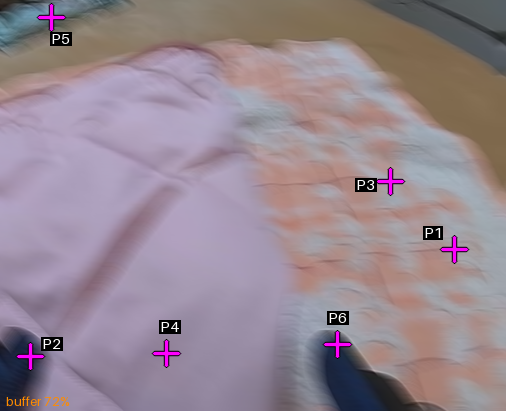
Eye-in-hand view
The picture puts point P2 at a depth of 0.095 m.
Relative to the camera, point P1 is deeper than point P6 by 0.116 m.
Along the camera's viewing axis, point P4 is 0.109 m out.
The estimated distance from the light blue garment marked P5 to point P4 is 1.065 m.
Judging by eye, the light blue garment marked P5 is 0.840 m from the camera.
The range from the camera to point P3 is 0.279 m.
